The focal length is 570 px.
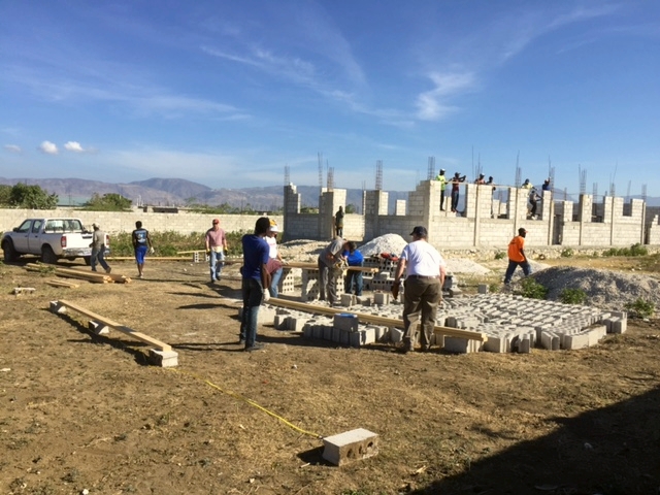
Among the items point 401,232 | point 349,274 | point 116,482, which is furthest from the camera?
point 401,232

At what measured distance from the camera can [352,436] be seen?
4359 mm

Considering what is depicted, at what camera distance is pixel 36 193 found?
43.9m

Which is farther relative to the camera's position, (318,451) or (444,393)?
(444,393)

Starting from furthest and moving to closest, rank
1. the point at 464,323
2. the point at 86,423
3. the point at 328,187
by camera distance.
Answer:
the point at 328,187 → the point at 464,323 → the point at 86,423

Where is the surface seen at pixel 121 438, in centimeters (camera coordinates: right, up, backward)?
(-170, -156, -462)

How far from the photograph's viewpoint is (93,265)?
15523 millimetres

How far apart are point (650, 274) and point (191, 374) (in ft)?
58.1

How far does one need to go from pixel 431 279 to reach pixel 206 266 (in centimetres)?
1323

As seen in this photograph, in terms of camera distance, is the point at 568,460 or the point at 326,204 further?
the point at 326,204

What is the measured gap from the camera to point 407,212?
2405cm

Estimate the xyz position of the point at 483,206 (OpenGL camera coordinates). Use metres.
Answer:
(6.77, 1.80, -24.98)

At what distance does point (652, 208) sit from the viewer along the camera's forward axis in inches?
1549

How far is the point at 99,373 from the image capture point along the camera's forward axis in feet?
21.1

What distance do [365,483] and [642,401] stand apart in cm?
358

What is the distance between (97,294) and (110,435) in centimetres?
830

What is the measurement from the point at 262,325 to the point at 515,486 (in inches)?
240

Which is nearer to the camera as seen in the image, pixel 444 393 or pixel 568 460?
pixel 568 460

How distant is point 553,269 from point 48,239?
15153 millimetres

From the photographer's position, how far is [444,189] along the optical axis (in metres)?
23.9

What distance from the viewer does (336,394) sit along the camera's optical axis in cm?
586

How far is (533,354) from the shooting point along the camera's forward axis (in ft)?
25.9

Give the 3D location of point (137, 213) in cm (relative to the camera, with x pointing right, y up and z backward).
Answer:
(-1016, 177, -2989)
